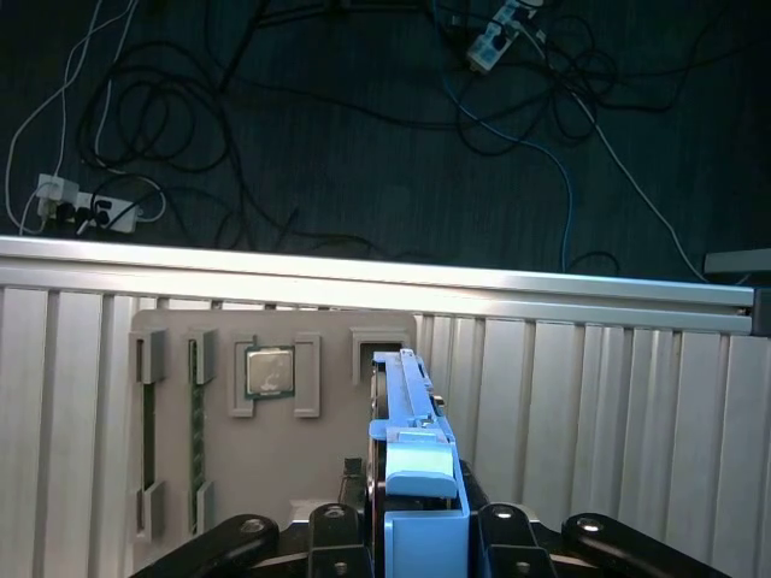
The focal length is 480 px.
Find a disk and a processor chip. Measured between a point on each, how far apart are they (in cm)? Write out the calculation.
Disk: at (411, 434), depth ≈ 13.1 cm
Processor chip: at (268, 370), depth ≈ 34.2 cm
Offset across the image ≈ 9.3 cm
Depth offset = 34.2 − 13.1 = 21.1 cm
Total distance = √(offset across the image² + depth offset²) = √(9.3² + 21.1²) = 23.1 cm
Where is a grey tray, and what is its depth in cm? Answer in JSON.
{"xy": [217, 482], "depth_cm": 34.9}
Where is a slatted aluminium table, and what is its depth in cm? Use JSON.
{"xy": [601, 411], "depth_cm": 37.2}
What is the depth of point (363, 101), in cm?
117.2
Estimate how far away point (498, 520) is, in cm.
10.9
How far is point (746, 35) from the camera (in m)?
1.211
